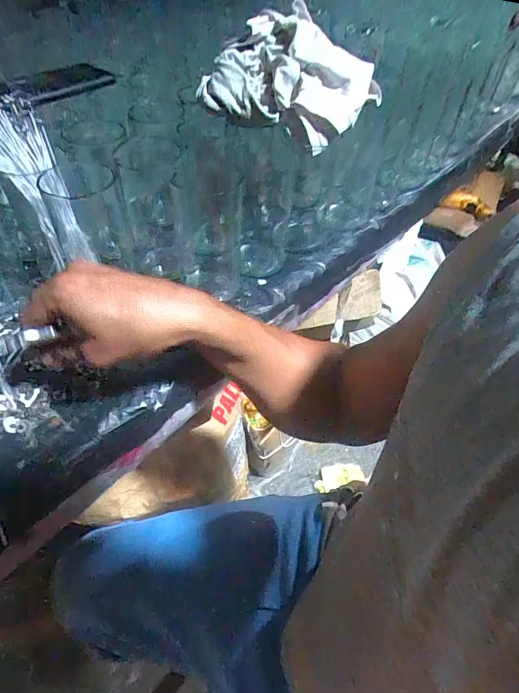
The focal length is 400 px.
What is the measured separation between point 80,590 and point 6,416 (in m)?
0.274

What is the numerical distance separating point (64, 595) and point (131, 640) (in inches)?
3.86

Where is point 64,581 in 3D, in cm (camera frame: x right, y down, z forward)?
(-24.1, 28.9, 49.5)

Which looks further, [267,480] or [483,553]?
[267,480]

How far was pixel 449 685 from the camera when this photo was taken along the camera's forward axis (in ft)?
0.683

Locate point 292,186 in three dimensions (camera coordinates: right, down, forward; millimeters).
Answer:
(43, -209, 529)

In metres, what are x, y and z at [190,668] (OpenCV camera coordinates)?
(-0.076, 0.349, 0.439)

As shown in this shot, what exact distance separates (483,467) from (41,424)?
0.337 meters

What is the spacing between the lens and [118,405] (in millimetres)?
370

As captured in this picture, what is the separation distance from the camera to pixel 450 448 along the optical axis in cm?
23.1

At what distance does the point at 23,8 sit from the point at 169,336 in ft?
2.376

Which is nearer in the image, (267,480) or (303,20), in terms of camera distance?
(303,20)

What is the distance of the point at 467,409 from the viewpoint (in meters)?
0.228

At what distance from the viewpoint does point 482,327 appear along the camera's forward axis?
23.3cm

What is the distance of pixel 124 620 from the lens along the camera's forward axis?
0.475 metres

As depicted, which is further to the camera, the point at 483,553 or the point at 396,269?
the point at 396,269

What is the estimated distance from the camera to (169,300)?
0.312 meters

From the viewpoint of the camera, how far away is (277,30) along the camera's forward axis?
471mm

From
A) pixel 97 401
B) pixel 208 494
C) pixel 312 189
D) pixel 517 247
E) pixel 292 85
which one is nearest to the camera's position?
pixel 517 247

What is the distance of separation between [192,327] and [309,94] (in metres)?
0.319

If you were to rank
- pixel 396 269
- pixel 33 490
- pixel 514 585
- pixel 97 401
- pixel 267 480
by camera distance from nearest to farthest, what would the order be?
1. pixel 514 585
2. pixel 33 490
3. pixel 97 401
4. pixel 267 480
5. pixel 396 269

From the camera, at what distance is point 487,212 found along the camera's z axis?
1531 millimetres
